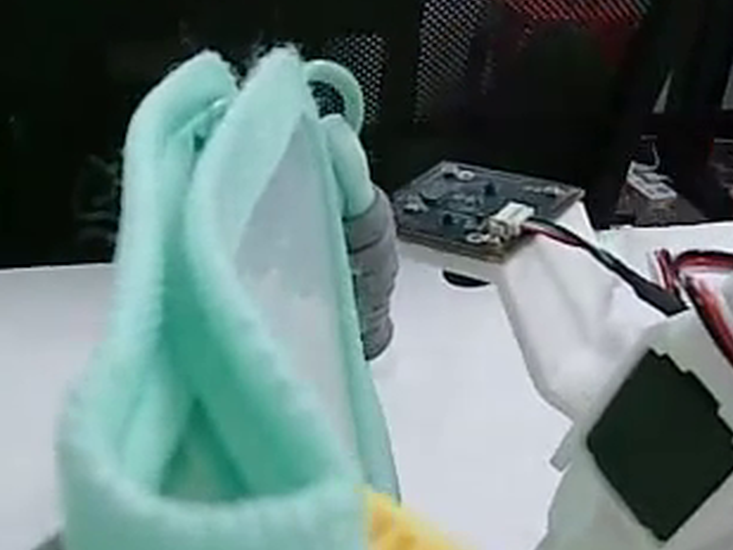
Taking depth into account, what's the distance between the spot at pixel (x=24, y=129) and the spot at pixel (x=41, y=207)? They're about 6.0 cm apart.
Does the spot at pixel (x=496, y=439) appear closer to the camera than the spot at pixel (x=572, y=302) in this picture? No
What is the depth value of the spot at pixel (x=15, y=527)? The depth is 34.4 cm.
